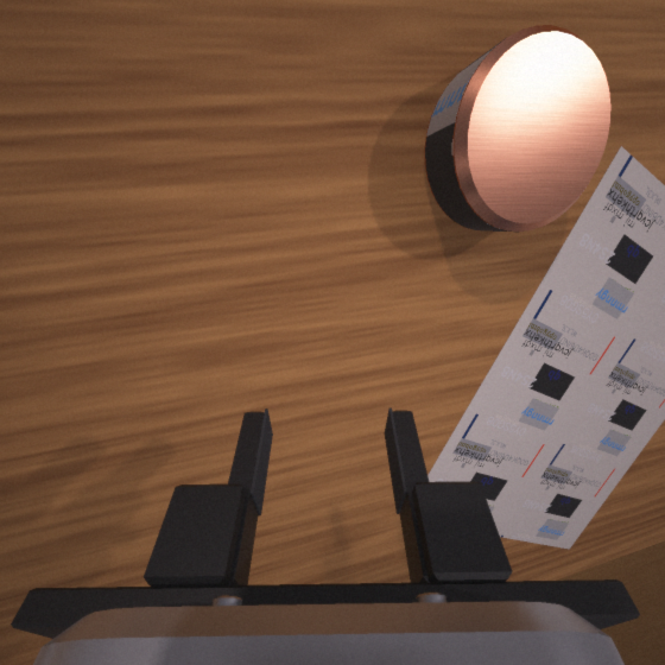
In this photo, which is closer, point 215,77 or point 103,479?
point 215,77

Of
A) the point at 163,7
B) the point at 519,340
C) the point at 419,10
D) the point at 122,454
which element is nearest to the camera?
the point at 163,7

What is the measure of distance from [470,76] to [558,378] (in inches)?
8.47

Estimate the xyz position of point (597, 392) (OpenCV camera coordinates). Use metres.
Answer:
(0.217, 0.049, 0.264)

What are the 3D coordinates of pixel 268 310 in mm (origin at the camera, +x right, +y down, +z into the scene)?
(-35, -12, 180)

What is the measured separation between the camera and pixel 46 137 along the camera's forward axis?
0.444ft

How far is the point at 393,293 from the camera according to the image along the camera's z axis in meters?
0.195

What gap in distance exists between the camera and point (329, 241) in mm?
176

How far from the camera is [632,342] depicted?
0.255 metres

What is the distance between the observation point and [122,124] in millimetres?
140

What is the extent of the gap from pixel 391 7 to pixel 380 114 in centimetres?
4.3

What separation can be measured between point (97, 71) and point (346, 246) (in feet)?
0.422

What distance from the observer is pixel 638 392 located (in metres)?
0.276

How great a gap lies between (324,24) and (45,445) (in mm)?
253

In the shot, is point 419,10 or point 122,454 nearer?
point 419,10

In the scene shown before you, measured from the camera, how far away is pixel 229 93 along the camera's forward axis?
0.477 feet

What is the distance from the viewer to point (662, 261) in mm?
236
